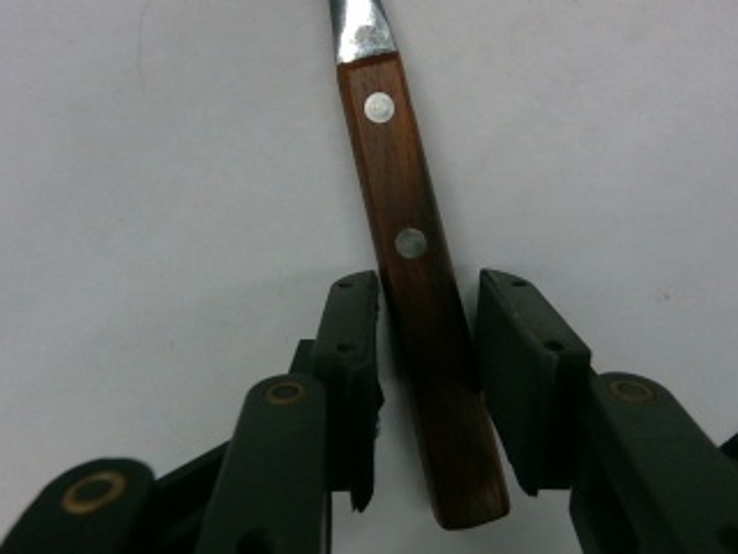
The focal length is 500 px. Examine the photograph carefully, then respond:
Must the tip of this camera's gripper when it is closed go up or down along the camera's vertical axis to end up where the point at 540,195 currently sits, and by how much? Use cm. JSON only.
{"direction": "up", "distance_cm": 2.5}

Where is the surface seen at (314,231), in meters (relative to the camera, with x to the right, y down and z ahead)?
(-0.011, -0.010, 0.108)

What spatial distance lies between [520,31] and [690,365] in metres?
0.08

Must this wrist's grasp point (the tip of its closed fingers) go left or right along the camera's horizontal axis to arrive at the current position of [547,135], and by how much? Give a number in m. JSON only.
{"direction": "right", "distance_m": 0.024}

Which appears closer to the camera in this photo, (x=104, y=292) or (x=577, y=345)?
(x=577, y=345)

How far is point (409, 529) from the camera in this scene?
0.11m

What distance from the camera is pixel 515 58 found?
0.10 m

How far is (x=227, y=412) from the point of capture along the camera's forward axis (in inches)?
4.42

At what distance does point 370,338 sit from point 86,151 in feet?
0.26

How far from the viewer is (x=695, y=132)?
0.10 metres

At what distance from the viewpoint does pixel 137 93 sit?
0.11 m

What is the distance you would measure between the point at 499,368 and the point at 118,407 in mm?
84

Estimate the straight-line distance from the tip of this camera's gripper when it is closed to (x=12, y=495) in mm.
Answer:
103

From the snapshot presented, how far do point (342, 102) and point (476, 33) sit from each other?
1.26 inches

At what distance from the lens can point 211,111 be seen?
107 millimetres

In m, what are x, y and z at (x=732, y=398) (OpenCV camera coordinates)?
(0.081, 0.027, 0.107)

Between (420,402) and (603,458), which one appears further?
(420,402)

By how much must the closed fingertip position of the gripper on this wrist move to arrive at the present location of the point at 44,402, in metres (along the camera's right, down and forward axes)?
(-0.086, 0.020, 0.000)

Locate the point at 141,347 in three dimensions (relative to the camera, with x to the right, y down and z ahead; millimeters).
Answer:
(-50, 15, 111)

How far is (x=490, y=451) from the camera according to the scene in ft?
0.33

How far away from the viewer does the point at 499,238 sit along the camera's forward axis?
10.6 cm

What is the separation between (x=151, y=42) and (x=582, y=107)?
92 millimetres

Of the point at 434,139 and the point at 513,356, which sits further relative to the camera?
the point at 434,139

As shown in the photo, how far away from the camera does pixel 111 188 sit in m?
0.11

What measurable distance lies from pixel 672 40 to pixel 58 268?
139 mm
